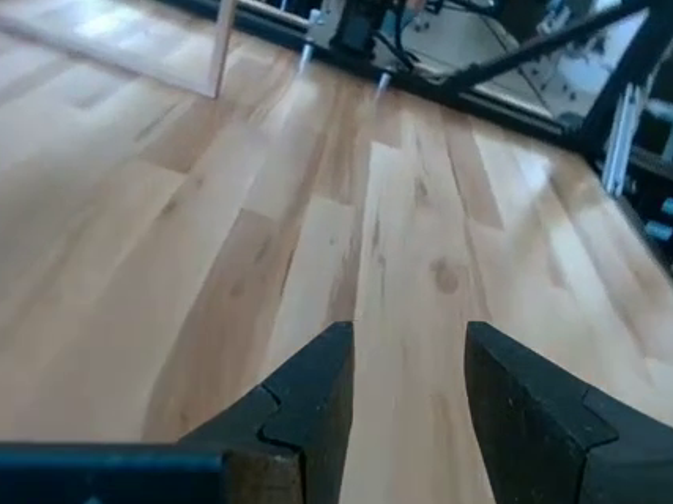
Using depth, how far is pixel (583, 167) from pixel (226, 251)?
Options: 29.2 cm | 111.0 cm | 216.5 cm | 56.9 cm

56.9 cm

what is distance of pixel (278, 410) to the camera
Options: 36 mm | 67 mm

67 mm

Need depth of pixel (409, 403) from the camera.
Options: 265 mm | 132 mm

265 mm

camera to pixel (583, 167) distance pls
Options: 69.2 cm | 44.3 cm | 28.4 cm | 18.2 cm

69.2 cm

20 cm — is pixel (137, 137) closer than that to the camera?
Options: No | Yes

No

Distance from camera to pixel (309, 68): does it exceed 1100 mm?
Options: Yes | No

No

